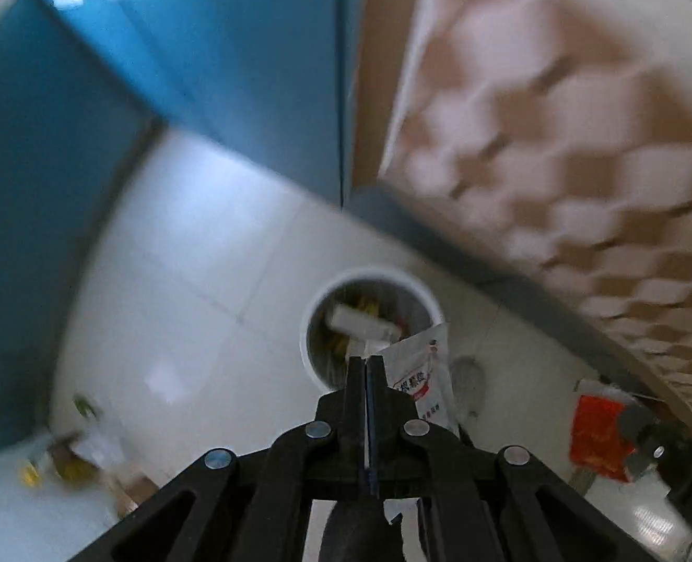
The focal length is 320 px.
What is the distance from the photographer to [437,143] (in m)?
0.229

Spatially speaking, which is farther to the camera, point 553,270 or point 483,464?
point 553,270

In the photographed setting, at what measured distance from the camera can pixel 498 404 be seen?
0.755m

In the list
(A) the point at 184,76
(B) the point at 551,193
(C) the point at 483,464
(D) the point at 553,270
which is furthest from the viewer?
(A) the point at 184,76

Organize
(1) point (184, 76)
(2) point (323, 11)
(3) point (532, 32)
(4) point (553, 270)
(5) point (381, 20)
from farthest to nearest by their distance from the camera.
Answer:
(1) point (184, 76)
(4) point (553, 270)
(2) point (323, 11)
(5) point (381, 20)
(3) point (532, 32)

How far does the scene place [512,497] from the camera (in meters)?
0.050

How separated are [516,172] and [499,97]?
67mm

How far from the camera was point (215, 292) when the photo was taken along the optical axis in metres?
0.797

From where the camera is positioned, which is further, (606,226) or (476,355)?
(476,355)

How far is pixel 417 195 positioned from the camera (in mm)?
331

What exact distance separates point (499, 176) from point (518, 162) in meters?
0.026

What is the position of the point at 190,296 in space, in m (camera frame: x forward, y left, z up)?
(0.797, 0.422, -0.041)

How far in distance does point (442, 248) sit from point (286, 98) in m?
0.396

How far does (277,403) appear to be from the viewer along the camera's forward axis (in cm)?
77.3

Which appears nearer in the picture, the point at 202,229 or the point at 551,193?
the point at 551,193

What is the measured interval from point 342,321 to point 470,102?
1.550 ft

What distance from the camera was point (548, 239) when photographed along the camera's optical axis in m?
0.239

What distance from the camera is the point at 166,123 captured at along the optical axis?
32.52 inches

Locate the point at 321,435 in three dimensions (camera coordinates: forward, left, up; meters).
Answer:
(0.075, 0.007, -0.039)

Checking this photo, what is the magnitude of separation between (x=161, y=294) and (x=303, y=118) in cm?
68.9

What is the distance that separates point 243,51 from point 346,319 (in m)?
0.471

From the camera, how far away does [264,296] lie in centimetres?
79.5

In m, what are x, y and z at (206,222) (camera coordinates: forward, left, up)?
(0.809, 0.384, 0.160)
